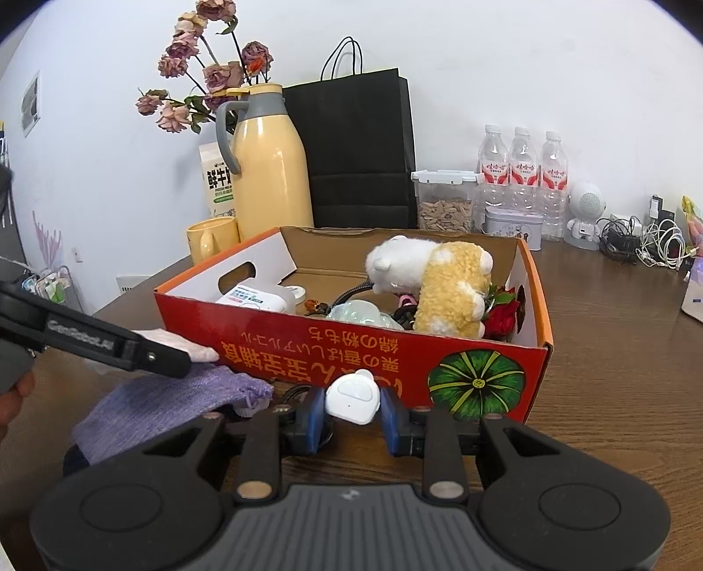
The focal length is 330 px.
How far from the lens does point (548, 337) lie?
6.31 inches

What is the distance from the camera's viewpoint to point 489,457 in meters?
0.074

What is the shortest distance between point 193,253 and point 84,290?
55.21 inches

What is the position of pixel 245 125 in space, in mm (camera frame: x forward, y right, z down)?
(460, -180, -322)

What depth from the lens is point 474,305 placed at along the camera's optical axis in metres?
0.238

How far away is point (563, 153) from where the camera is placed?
487mm

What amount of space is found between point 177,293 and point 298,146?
1.157ft

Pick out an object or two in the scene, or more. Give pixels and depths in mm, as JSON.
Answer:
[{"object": "small white gadget", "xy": [353, 401], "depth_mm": 147}]

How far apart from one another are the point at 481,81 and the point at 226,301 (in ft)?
2.093

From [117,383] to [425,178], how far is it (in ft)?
1.784

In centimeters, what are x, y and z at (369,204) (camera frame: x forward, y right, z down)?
(60.0, 3.2, -21.6)

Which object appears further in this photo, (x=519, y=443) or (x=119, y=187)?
(x=119, y=187)

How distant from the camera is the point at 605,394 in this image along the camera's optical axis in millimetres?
204

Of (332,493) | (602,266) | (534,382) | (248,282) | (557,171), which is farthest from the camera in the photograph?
(557,171)

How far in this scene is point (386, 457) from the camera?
0.624ft

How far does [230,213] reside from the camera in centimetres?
64.3

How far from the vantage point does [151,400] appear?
0.185m

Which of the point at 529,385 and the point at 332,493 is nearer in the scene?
the point at 332,493
